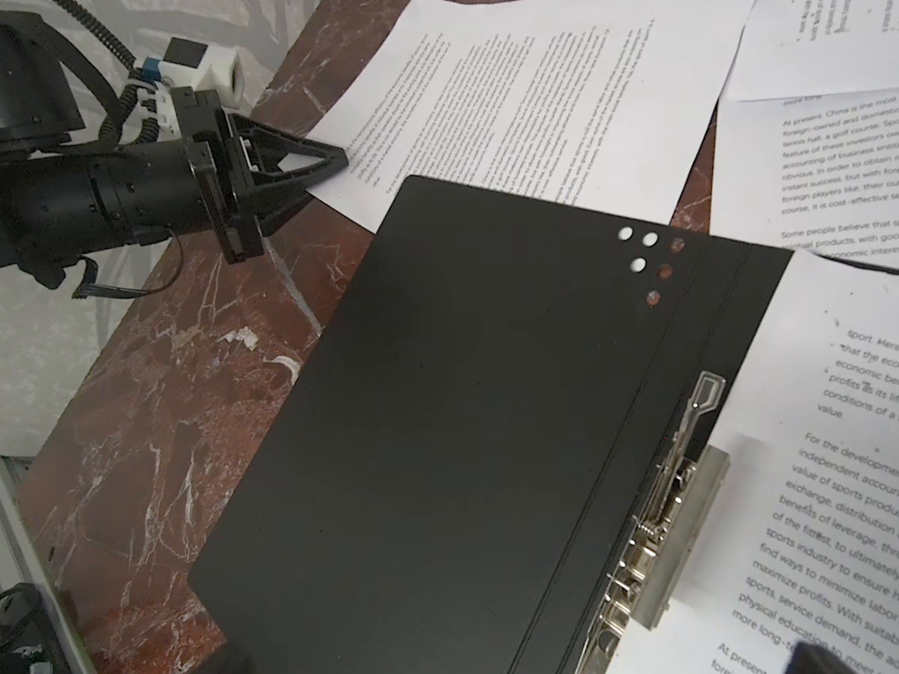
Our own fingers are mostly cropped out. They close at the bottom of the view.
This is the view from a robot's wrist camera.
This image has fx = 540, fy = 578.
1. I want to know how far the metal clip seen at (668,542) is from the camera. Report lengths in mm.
203
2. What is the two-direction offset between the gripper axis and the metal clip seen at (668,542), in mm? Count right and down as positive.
(61, 61)
